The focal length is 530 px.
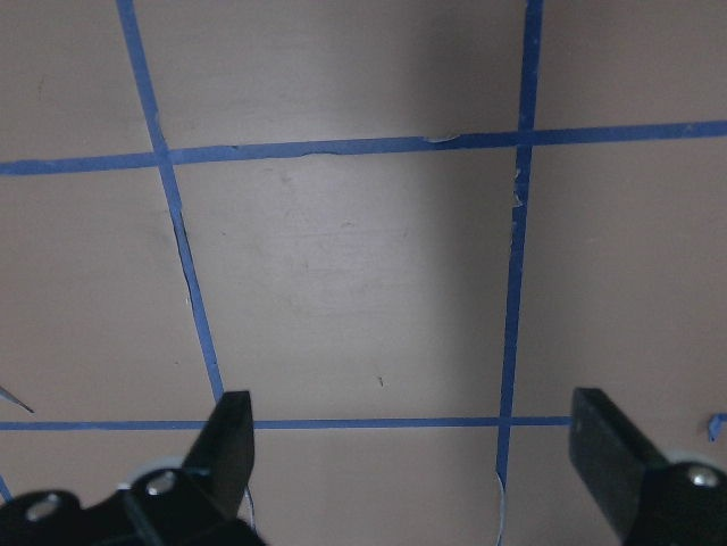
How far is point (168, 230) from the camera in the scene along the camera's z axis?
1.249ft

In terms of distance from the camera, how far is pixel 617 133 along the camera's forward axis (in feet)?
1.096

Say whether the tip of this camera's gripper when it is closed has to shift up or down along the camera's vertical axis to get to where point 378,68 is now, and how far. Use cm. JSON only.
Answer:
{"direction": "up", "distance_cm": 16.2}

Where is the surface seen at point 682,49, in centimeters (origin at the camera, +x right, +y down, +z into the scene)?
(18.1, -13.0, 31.0)

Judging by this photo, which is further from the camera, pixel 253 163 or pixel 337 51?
pixel 253 163

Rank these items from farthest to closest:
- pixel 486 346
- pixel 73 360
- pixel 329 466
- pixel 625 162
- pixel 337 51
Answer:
pixel 329 466 > pixel 73 360 > pixel 486 346 > pixel 625 162 > pixel 337 51

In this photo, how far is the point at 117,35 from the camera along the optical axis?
322 mm

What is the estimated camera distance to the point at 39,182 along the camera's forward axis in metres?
0.369

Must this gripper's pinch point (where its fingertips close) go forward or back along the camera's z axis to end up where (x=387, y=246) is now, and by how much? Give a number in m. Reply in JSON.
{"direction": "forward", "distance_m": 0.218}

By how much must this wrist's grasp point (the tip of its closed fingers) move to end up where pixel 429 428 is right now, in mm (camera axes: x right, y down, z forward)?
(37, 95, 294)

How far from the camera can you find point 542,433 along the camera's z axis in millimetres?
450

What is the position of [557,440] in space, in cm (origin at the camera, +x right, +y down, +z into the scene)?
(15.7, 14.4, 45.3)

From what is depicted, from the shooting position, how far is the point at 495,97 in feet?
1.075

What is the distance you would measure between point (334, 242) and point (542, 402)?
0.216 meters

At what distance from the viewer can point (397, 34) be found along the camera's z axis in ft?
1.032

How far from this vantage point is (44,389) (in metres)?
0.456

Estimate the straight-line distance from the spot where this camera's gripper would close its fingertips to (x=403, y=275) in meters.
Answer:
0.231

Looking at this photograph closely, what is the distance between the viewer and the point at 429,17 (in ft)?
1.015

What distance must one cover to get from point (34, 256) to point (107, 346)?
8.8cm

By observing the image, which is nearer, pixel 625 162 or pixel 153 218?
pixel 625 162

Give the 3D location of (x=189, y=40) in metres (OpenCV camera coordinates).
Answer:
(-0.111, -0.140, 0.322)

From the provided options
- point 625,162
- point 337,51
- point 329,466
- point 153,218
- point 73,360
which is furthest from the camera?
point 329,466

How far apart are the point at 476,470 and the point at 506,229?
0.232m

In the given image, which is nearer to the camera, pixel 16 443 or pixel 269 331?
pixel 269 331

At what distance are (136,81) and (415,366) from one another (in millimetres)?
282

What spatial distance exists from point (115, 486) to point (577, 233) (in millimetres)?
474

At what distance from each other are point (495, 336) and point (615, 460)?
0.293m
